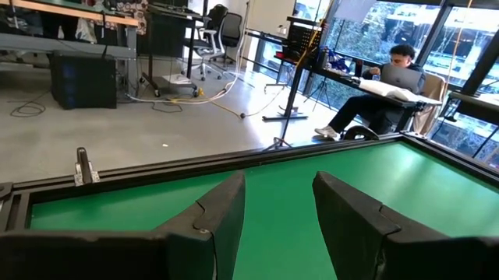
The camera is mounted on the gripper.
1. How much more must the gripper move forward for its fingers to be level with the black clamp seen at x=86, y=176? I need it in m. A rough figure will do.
Roughly 0.17m.
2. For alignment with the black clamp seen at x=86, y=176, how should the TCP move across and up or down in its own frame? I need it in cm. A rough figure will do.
It's 21cm to the left and 8cm down in the gripper's frame.
